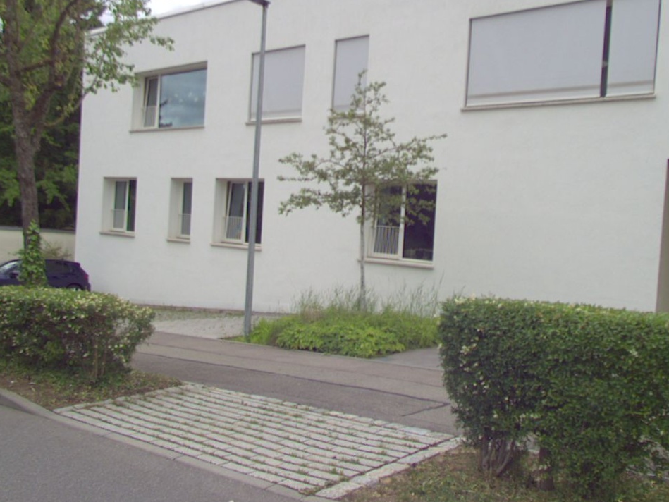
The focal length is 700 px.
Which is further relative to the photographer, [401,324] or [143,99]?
[143,99]

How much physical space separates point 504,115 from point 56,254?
20.4 metres

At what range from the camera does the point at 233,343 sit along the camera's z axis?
39.1ft

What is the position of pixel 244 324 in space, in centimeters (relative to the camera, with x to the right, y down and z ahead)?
(-195, 155, 1534)

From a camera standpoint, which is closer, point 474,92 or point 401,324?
point 401,324

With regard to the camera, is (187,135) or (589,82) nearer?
(589,82)

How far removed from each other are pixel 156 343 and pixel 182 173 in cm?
991

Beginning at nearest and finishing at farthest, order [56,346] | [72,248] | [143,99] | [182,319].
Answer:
[56,346] < [182,319] < [143,99] < [72,248]

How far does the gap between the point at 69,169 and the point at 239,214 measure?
47.2 ft

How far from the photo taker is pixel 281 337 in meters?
11.7

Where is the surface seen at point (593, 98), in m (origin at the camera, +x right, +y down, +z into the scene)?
(4.81, -2.76, 13.02)

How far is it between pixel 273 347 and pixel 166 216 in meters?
11.3

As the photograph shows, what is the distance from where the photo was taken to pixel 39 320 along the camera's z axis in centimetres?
771

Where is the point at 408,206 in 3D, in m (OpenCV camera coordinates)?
(1.42, -0.82, 13.55)

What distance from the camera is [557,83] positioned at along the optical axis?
13.6 metres

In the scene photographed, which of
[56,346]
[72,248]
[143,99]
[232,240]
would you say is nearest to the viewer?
[56,346]

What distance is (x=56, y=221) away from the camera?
33.2 meters

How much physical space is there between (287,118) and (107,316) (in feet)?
39.3

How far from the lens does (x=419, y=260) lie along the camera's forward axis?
630 inches

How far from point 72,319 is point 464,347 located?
6301 mm

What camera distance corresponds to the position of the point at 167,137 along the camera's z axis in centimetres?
2177

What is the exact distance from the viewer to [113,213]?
80.5 ft

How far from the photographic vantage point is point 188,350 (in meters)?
11.2
